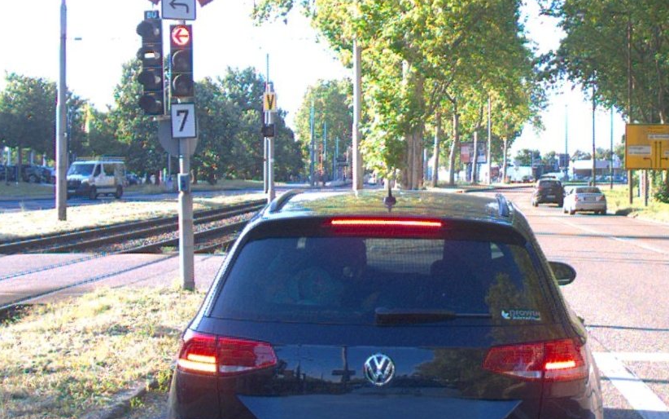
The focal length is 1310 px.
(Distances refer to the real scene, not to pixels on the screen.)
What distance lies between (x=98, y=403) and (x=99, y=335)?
11.1 ft

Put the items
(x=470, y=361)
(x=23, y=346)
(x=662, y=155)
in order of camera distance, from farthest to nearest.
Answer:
(x=662, y=155)
(x=23, y=346)
(x=470, y=361)

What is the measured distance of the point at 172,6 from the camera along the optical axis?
15.5 metres

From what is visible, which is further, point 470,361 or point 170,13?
point 170,13

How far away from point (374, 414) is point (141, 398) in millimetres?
4188

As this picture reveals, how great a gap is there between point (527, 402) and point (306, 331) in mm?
839

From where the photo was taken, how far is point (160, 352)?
10792mm

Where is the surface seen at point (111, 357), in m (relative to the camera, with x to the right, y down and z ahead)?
(-1.67, 1.06, 10.14)

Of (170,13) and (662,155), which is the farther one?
(662,155)

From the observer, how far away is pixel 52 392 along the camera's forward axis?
28.2 ft

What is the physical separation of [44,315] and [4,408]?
6496 millimetres

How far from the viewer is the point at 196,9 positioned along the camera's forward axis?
15.6 meters

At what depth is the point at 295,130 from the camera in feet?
92.9

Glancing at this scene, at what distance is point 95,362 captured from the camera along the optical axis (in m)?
9.94

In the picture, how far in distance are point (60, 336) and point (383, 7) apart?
99.2 ft

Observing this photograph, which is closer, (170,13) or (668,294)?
(170,13)

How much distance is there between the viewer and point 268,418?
4.70m

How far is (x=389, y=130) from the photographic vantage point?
40.6 meters

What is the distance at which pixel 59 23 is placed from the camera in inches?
1705

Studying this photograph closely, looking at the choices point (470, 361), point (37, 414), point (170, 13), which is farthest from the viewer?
point (170, 13)

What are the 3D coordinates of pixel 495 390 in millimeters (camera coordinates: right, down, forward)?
(560, 600, 4562)

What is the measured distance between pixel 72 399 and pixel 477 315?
425 centimetres

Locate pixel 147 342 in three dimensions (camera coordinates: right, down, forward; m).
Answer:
(-1.57, 1.07, 11.31)
